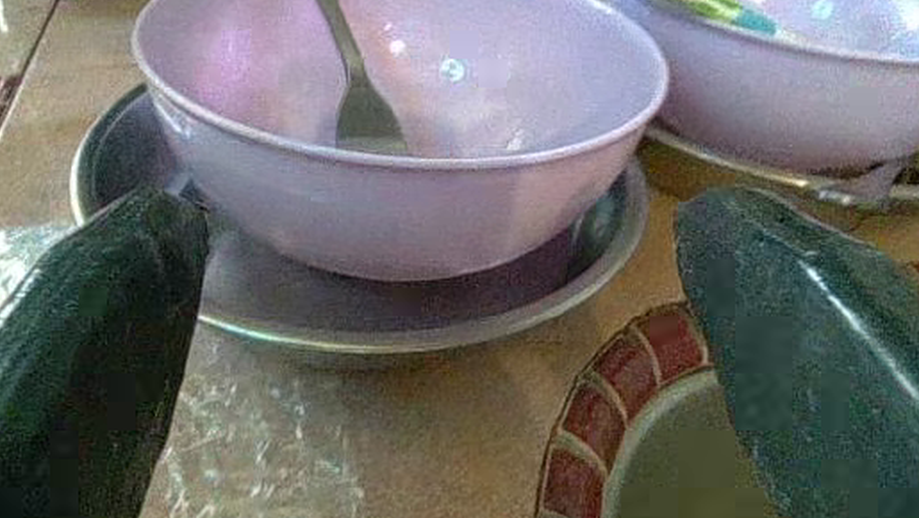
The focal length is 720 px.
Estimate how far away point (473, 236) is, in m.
0.16
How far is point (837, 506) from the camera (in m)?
0.07
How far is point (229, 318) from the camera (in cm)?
14.9
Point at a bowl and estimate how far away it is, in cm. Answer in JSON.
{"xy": [525, 91], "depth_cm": 22.9}
